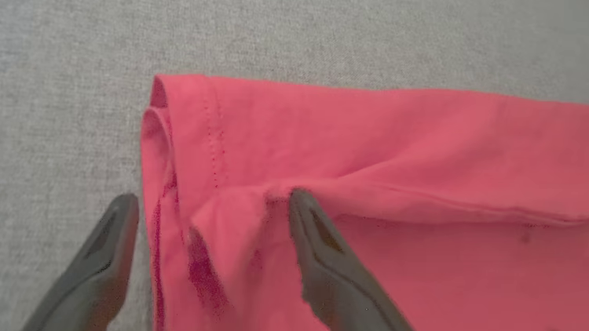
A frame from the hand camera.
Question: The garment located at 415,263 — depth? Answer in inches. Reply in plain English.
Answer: The range from the camera to the garment located at 415,263 is 6.4 inches.

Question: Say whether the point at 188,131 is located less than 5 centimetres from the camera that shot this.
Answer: No.

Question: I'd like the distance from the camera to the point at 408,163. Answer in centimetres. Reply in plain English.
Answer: The point at 408,163 has a depth from the camera of 16.6 centimetres.

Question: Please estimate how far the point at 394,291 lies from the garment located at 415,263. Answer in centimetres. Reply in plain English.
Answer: A string stretched from the point at 394,291 to the garment located at 415,263 would measure 1.7 centimetres.

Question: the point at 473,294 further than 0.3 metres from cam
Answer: No.

